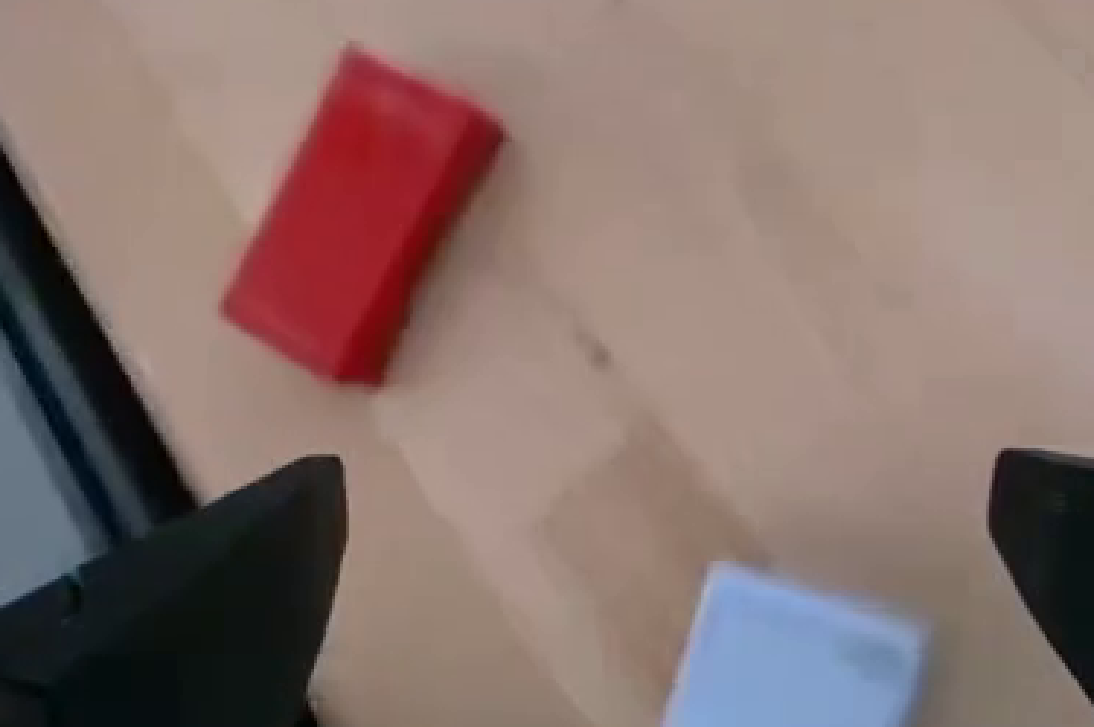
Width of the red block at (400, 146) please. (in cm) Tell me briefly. For the red block at (400, 146), the width is 3.4 centimeters.
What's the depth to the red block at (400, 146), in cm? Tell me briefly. From the lens, the red block at (400, 146) is about 18.8 centimeters away.
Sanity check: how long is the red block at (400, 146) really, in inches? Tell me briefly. The physical length of the red block at (400, 146) comes to roughly 2.4 inches.
